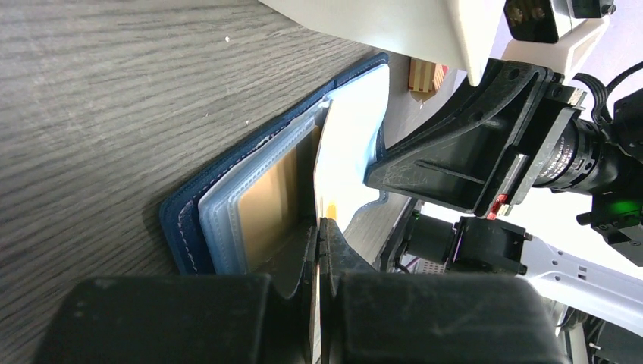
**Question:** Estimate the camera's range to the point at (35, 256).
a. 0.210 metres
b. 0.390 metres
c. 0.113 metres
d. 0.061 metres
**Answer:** d

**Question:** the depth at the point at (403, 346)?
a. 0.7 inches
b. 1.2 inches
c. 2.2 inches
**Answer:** b

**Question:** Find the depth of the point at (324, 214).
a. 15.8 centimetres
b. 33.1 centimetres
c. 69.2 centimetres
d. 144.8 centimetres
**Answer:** a

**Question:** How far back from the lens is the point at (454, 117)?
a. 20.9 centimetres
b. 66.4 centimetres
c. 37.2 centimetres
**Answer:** a

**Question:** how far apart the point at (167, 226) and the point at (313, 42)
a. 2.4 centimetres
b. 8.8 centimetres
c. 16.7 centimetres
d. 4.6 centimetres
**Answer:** b

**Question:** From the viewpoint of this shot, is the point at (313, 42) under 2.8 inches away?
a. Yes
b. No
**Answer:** b

